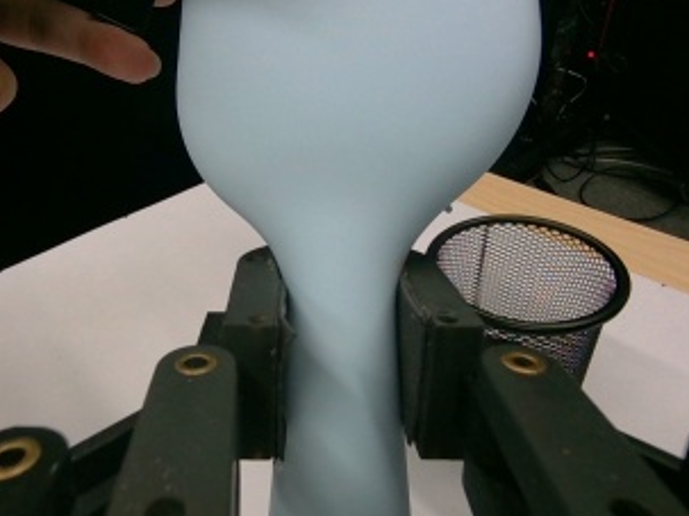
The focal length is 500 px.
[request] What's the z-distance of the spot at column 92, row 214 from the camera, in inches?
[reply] 32.7
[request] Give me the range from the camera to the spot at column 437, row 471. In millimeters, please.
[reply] 268
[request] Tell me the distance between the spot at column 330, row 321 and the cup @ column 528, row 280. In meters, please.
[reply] 0.230
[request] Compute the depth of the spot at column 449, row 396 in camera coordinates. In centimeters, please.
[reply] 7.9
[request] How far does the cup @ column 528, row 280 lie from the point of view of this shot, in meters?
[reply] 0.292
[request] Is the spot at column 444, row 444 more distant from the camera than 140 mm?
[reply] no
